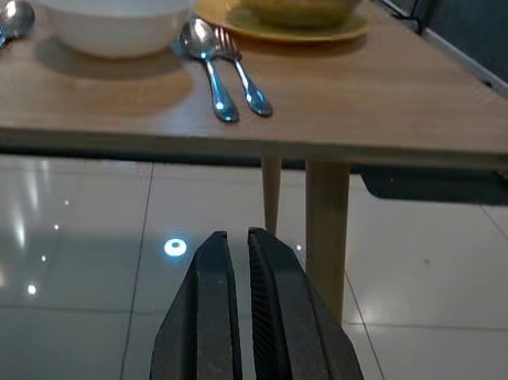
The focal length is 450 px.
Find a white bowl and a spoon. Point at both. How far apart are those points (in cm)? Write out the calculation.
White bowl: pixel (117, 2), depth: about 49.6 cm
Spoon: pixel (14, 21), depth: about 46.3 cm
Gap in the image plane: about 10.6 cm
Depth gap = 49.6 - 46.3 = 3.3 cm
Total distance = sqrt(gap in the image plane^2 + depth gap^2) = sqrt(10.6^2 + 3.3^2) = 11.1 cm
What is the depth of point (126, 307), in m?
1.100
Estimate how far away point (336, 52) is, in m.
0.478
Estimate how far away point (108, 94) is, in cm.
37.2
